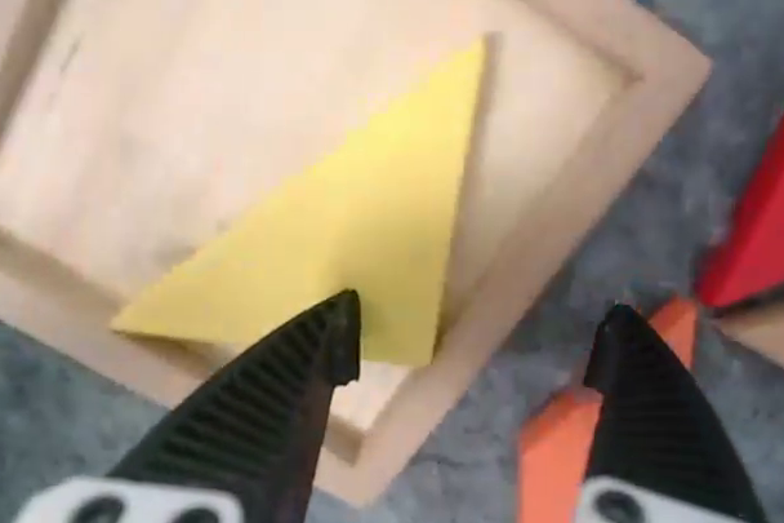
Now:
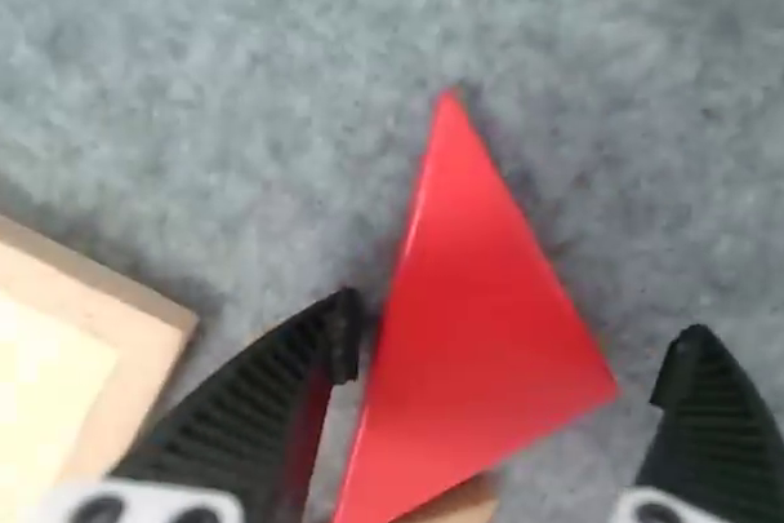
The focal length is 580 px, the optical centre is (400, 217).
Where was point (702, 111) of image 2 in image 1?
out of view
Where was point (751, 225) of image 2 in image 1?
out of view
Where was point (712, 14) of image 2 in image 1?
out of view
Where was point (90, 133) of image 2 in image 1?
out of view
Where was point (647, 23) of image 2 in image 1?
out of view
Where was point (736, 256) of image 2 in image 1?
out of view
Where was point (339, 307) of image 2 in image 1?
on the gripper
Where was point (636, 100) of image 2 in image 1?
out of view
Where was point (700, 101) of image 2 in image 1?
out of view
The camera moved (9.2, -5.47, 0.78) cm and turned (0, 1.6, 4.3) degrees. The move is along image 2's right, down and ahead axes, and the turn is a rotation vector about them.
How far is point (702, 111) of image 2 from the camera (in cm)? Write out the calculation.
Same point in image 1: out of view, so can't triangulate
Depth ≈ 10.9 cm
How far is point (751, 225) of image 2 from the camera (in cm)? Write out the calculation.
Same point in image 1: out of view, so can't triangulate
Depth ≈ 11.5 cm
